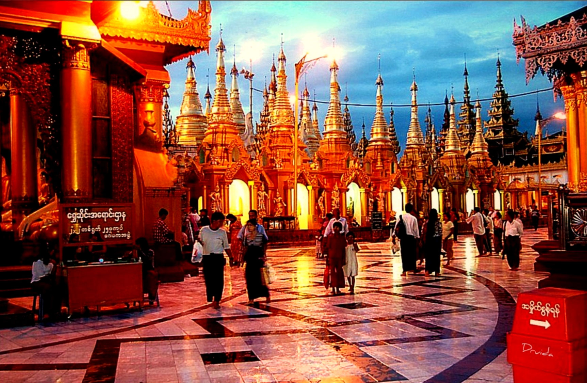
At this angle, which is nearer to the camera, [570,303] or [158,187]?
[570,303]

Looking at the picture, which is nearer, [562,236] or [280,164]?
[562,236]

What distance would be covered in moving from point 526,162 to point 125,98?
5138 cm

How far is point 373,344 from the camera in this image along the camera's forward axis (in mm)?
7066

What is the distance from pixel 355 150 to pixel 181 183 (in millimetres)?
47421

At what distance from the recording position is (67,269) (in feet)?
29.6

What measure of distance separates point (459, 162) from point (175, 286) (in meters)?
36.2

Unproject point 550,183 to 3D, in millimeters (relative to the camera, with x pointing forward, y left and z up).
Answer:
(52219, -21846, 694)

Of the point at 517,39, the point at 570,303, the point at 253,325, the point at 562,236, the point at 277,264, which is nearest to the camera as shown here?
the point at 570,303

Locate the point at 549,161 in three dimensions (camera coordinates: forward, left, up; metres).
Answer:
(54.91, -22.85, 2.70)

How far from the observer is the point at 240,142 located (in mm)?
31375

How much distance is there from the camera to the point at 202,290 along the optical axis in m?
12.0

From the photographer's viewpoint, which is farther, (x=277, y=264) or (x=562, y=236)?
(x=277, y=264)

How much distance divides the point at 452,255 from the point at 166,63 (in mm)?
9696

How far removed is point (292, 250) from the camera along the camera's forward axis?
926 inches

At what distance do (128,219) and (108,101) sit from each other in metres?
4.50

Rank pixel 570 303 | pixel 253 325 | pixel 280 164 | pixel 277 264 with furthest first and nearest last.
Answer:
pixel 280 164
pixel 277 264
pixel 253 325
pixel 570 303

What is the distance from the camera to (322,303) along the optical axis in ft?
33.0

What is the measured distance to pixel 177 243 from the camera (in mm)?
13641

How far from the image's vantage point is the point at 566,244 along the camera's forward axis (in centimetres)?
973

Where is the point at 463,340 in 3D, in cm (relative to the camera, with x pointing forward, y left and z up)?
(715, -198, -173)

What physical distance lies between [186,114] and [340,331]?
29568 millimetres

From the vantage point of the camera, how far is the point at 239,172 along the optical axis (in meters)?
29.7
